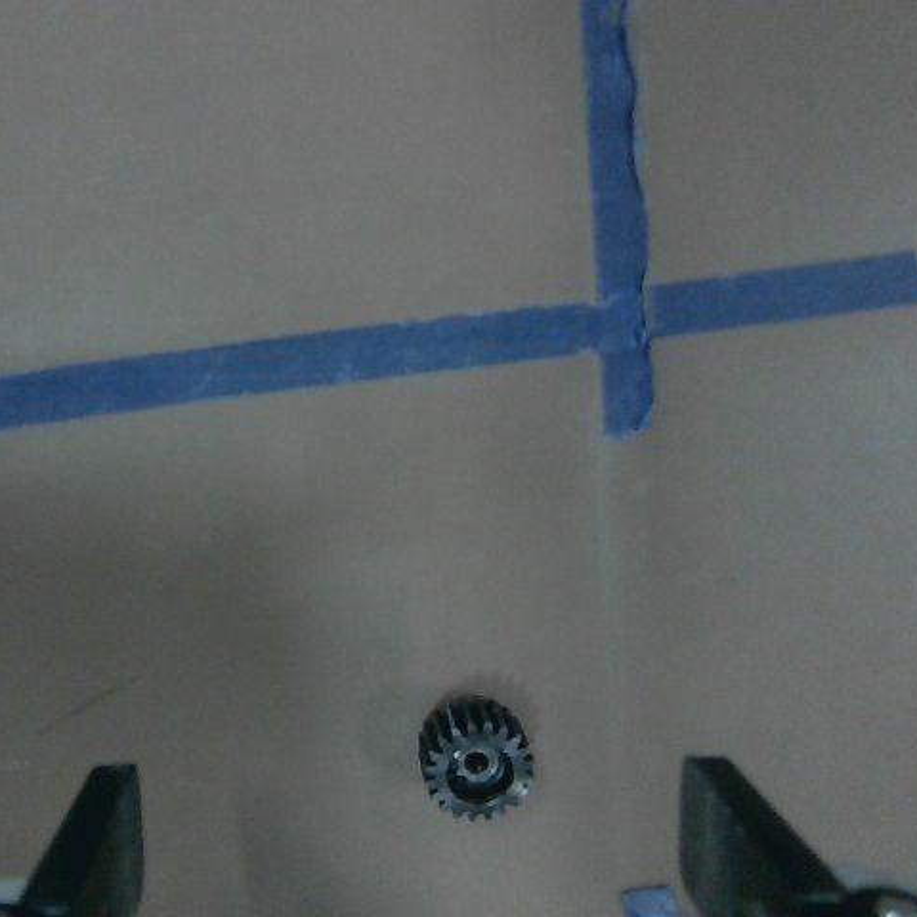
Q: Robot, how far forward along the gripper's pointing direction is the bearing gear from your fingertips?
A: approx. 17 mm
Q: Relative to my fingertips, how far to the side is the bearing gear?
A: 16 mm right
